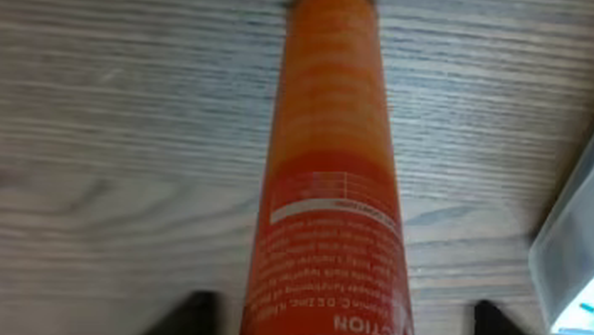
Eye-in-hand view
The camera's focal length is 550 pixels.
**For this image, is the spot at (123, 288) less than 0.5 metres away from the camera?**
Yes

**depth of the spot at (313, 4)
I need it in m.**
~0.152 metres

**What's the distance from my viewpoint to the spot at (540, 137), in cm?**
~18.7 centimetres

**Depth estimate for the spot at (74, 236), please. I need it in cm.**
~24.0 centimetres

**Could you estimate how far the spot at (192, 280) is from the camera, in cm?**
~25.6 centimetres

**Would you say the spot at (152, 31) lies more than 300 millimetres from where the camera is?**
No

